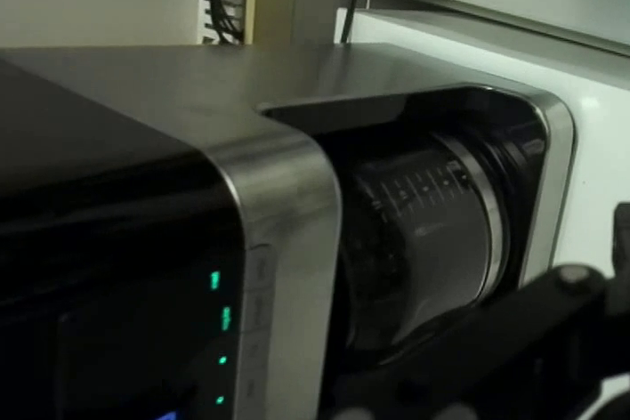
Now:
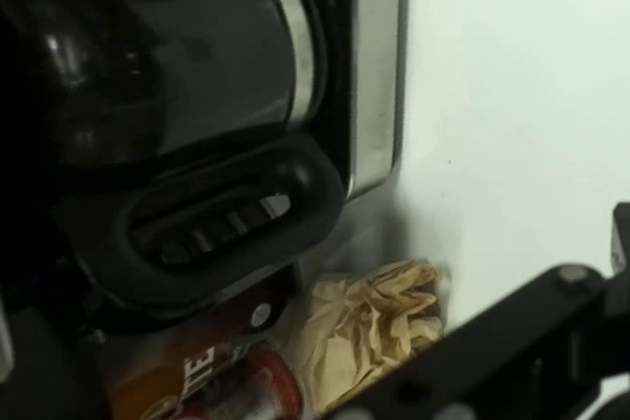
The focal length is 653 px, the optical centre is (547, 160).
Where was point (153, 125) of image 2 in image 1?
[392, 313]
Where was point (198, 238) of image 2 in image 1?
hidden
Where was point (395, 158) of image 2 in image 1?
hidden
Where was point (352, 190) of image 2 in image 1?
hidden
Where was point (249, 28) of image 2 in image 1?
[463, 232]
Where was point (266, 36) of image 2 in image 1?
[472, 237]
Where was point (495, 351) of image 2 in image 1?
on the gripper
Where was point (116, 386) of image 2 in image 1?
out of view
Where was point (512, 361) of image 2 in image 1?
on the gripper
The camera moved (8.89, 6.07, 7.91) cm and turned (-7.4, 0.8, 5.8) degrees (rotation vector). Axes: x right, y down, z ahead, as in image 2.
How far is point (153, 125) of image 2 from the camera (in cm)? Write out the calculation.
Same point in image 1: (392, 313)
Lens distortion: small
With the camera's turn undone = (392, 313) rotated by (7.4, -0.8, -5.8) degrees = (398, 242)
Disparity in x = 398 - 153 = 245 px
Pixels from centre = 398 - 547 = -149 px
Depth = (focal length · move right - pixels from centre · move ahead) / disparity = (653 · 8.89 - (-149) · 7.91) / 245 = (5805.17 - (-1178.59)) / 245 = 6983.76 / 245 = 28.5 cm
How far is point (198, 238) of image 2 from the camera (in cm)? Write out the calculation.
Same point in image 1: hidden, so can't triangulate
Estimated depth ≈ 31.2 cm
